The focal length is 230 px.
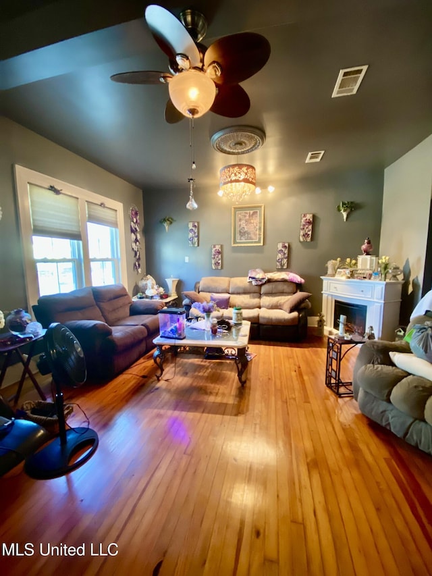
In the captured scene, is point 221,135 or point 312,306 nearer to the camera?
point 221,135

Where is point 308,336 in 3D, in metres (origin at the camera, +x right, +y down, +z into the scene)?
(1.62, 0.85, 4.07)

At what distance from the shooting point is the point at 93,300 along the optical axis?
313 centimetres

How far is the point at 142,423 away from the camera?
6.13 feet

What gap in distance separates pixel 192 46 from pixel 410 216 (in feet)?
11.2

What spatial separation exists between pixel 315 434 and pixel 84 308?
282cm

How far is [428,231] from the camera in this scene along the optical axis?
283 cm

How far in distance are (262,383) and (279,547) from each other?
4.73 feet

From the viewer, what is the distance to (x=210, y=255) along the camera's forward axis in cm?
480

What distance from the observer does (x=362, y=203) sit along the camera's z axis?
4.03 m

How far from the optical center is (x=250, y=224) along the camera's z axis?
4559 millimetres

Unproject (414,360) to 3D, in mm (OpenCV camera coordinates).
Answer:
(1433, 527, 1689)

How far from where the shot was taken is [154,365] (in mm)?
2926

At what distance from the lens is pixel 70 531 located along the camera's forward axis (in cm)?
113

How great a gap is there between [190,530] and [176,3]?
2.57 meters

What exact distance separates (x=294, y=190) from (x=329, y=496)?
4.29 metres

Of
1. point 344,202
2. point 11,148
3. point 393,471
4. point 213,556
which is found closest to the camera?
point 213,556

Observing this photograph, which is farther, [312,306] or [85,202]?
[312,306]

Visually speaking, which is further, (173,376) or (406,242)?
(406,242)

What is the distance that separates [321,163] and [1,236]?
4203mm

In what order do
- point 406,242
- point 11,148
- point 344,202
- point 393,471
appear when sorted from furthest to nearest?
point 344,202, point 406,242, point 11,148, point 393,471

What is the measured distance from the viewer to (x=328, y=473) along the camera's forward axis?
4.67ft

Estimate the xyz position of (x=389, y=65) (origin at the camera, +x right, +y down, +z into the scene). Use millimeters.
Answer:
(1251, -1605, 1688)
